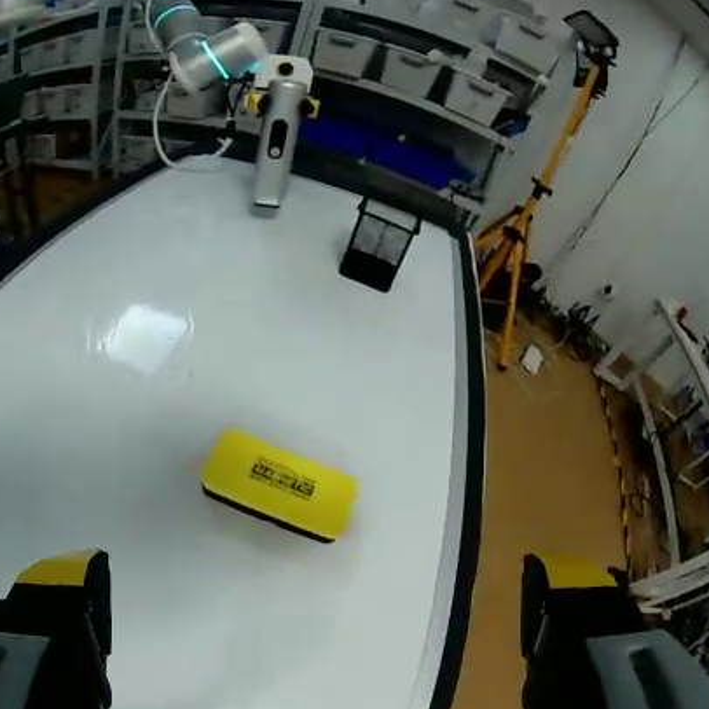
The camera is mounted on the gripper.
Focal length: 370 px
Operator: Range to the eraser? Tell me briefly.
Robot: The eraser appears at a camera distance of 26 cm.
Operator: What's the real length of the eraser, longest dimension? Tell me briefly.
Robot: At full length, the eraser measures close to 11 cm.
